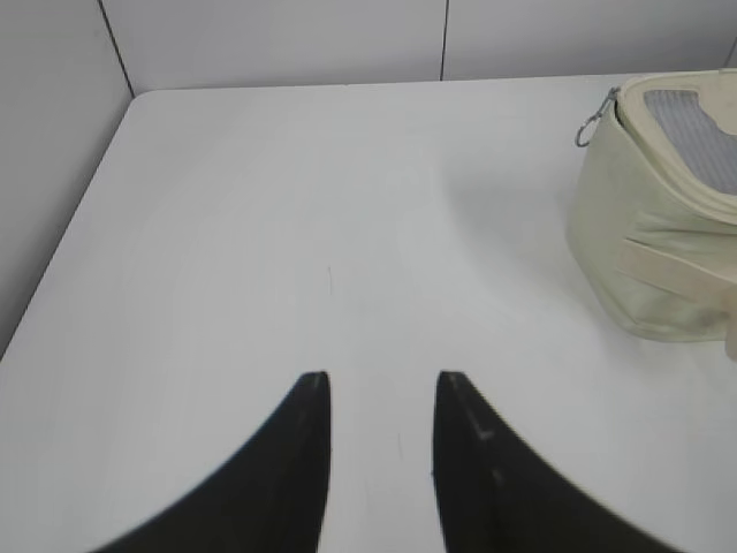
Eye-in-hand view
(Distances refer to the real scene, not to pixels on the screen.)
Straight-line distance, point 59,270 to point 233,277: 15 centimeters.
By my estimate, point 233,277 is 48 centimeters from the camera.
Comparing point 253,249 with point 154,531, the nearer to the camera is point 154,531.
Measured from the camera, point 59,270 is 49 centimeters away.
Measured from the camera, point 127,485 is 36 centimeters away.
